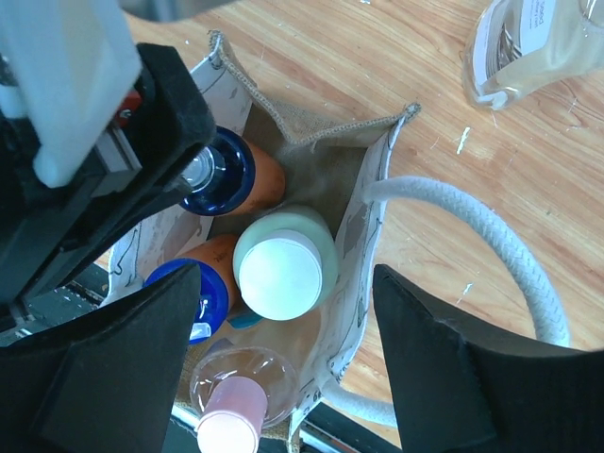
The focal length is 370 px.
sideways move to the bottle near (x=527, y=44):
15 cm right
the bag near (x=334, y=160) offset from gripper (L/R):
4 cm right
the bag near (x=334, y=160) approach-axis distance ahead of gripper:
19 cm
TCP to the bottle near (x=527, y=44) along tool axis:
16 cm
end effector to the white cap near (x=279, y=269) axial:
3 cm
